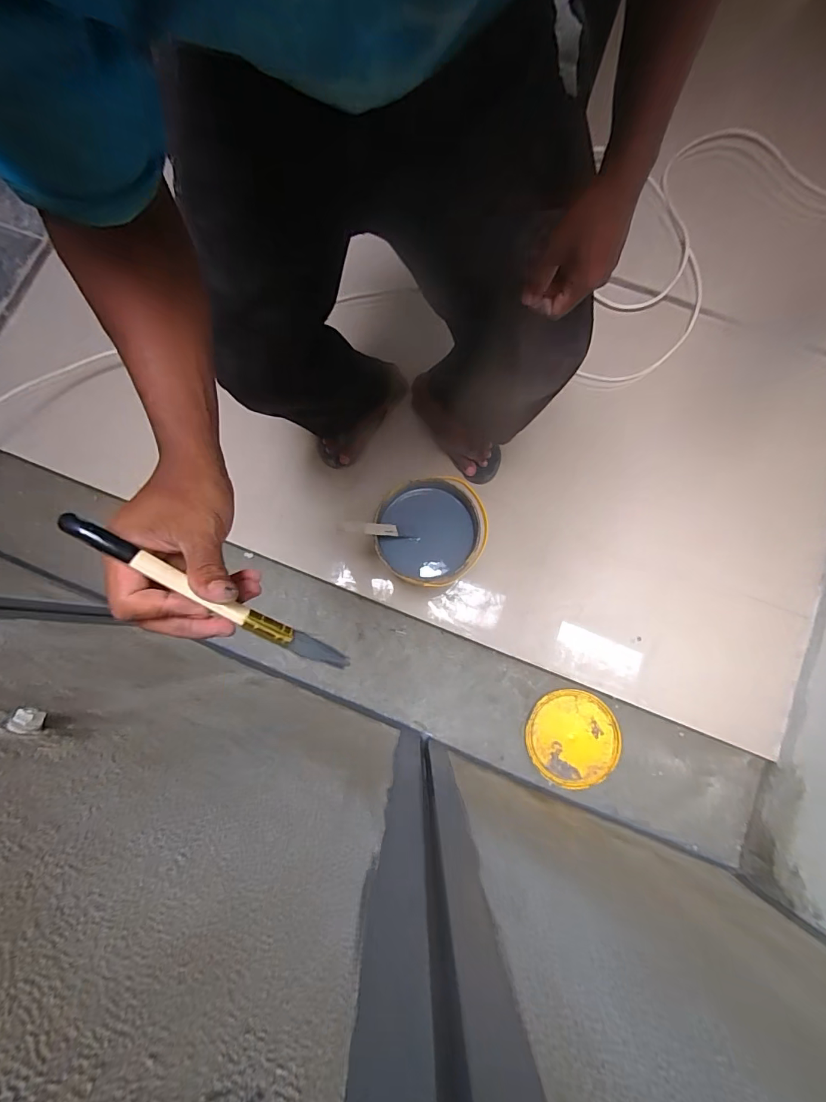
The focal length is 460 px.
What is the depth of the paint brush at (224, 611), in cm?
27.3
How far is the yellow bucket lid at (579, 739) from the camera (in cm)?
92.3
